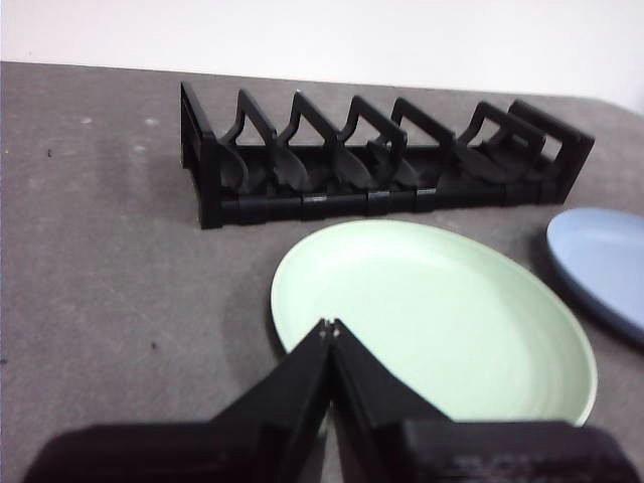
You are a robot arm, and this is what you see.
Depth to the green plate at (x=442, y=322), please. 31.3 centimeters or so.
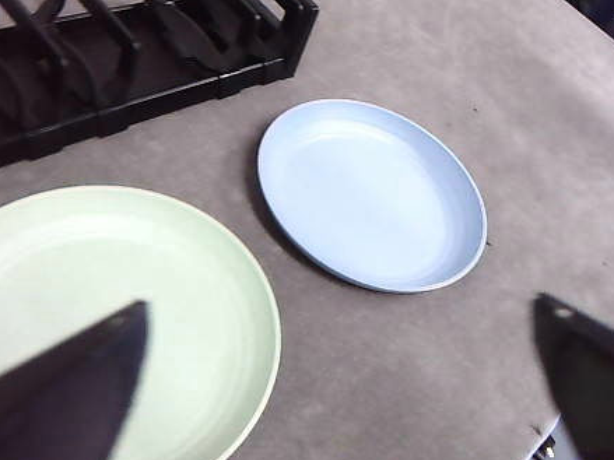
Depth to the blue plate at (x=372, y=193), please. 53.6 centimeters or so.
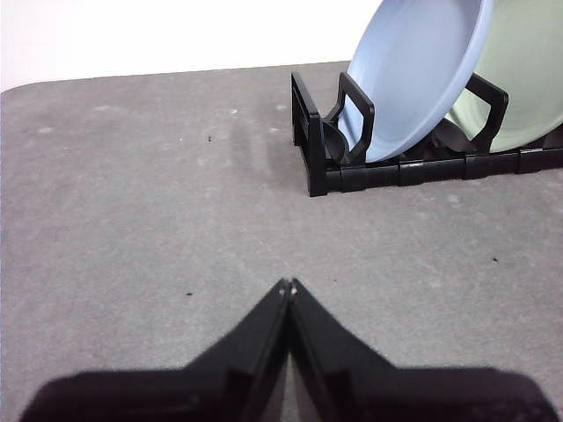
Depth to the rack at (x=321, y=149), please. 34.5 centimeters or so.
